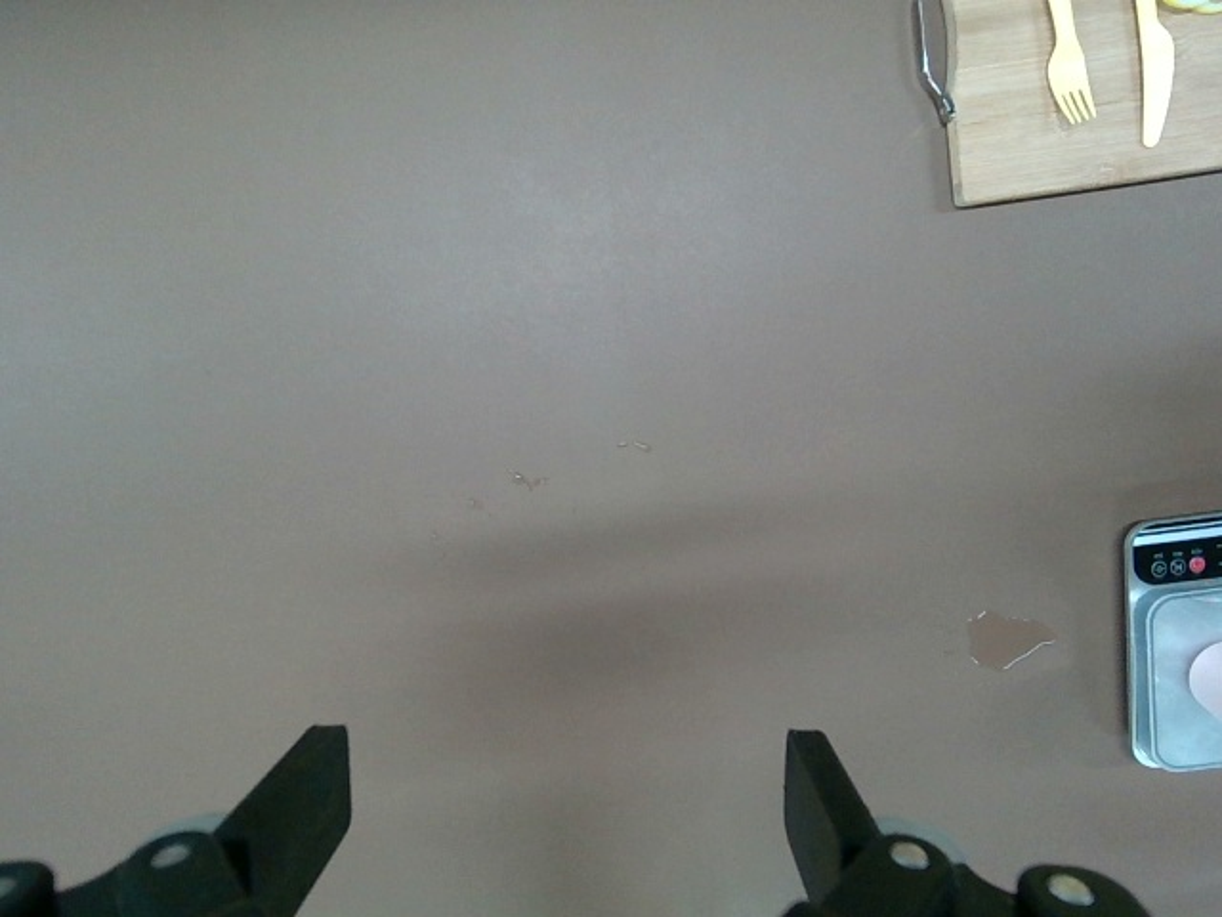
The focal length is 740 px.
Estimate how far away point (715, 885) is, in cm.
62.0
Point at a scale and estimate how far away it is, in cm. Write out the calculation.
Pixel: (1173, 554)
Edge pixels: (1173, 518), (1173, 770)
Span in pixels = 770 - 518 = 252 px
True span ~ 19.7 cm
Distance from the camera = focal length * true span / span in pixels = 740 * 19.7 / 252 = 57.8 cm
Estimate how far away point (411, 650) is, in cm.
59.1
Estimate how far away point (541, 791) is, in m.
0.608
